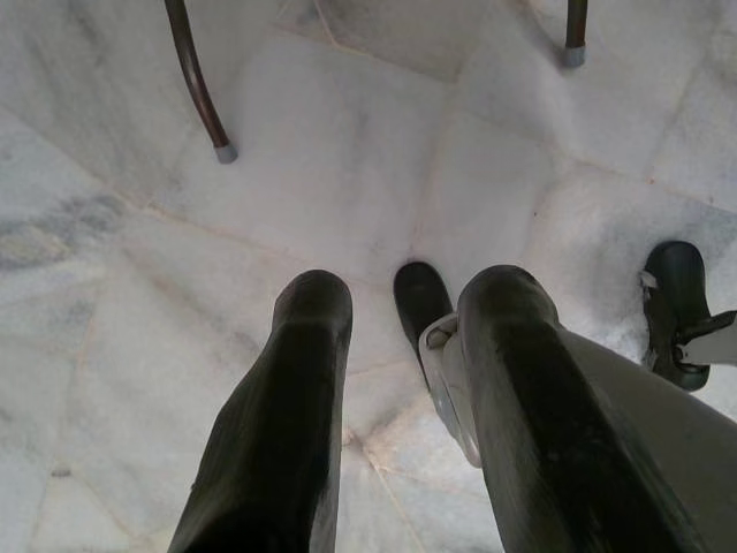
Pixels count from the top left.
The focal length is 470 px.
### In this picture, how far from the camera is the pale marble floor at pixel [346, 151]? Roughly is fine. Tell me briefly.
The pale marble floor at pixel [346, 151] sits 606mm from the camera.

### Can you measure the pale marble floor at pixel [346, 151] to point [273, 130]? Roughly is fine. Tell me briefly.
The distance from the pale marble floor at pixel [346, 151] to point [273, 130] is 99mm.

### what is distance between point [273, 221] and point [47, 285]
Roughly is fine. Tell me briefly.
Point [273, 221] and point [47, 285] sit about 338mm from each other.

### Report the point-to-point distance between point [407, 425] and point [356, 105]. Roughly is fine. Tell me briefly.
A straight line from point [407, 425] to point [356, 105] would be 428mm long.

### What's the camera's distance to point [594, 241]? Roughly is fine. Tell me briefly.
The distance from the camera to point [594, 241] is 599mm.

